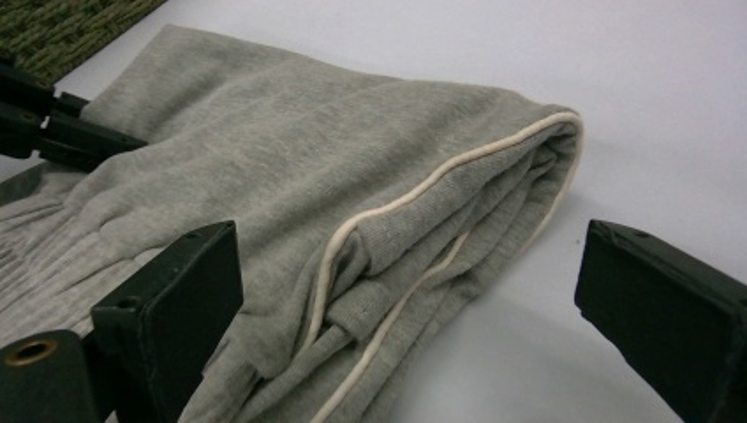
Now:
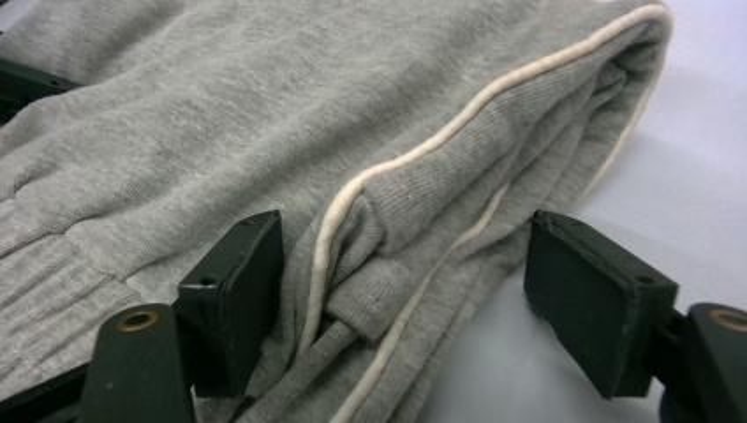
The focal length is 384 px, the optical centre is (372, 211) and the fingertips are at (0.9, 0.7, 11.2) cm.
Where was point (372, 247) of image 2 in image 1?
[360, 270]
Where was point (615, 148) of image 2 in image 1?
[552, 208]
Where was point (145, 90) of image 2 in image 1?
[194, 150]
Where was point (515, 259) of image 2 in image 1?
[473, 291]
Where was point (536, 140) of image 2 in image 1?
[486, 200]
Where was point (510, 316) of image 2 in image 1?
[471, 334]
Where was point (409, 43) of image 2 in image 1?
[398, 125]
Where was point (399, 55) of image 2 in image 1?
[390, 134]
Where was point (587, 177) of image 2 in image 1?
[530, 229]
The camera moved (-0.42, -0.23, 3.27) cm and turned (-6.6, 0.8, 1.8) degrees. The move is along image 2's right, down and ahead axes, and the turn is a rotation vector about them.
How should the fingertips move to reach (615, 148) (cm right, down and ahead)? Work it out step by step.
Same point in image 1: (552, 208)
Lens distortion: small
Corrected for the turn = (552, 208) rotated by (6.6, -0.8, -1.8) degrees = (546, 158)
Disparity in x = 546 - 615 = -69 px
Pixels from centre = 546 - 372 = 174 px
Depth = (focal length * move right - pixels from centre * move ahead) / disparity = (384 * (-0.42) - 174 * 3.27) / (-69) = (-161.28 - 568.98) / (-69) = -730.26 / (-69) = 10.6 cm
Right of the camera = (x - centre x) * depth / focal length = (615 - 372) * 10.6 / 384 = 6.7 cm
Down from the camera = (y - centre y) * depth / focal length = (148 - 211) * 10.6 / 384 = -1.7 cm
Offset = (right, down, depth) - fingertips = (6.7, -1.7, 10.6) - (0.9, 0.7, 11.2) = (5.8, -2.4, -0.6) cm
Would the fingertips close on that exact spot? no
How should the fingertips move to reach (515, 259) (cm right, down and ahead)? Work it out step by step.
Same point in image 1: (473, 291)
Lens distortion: small
Corrected for the turn = (473, 291) rotated by (6.6, -0.8, -1.8) degrees = (467, 242)
Disparity in x = 467 - 515 = -48 px
Pixels from centre = 467 - 372 = 95 px
Depth = (focal length * move right - pixels from centre * move ahead) / disparity = (384 * (-0.42) - 95 * 3.27) / (-48) = (-161.28 - 310.65) / (-48) = -471.93 / (-48) = 9.8 cm
Right of the camera = (x - centre x) * depth / focal length = (515 - 372) * 9.8 / 384 = 3.6 cm
Down from the camera = (y - centre y) * depth / focal length = (259 - 211) * 9.8 / 384 = 1.2 cm
Offset = (right, down, depth) - fingertips = (3.6, 1.2, 9.8) - (0.9, 0.7, 11.2) = (2.7, 0.5, -1.4) cm
Would the fingertips close on that exact spot? maybe
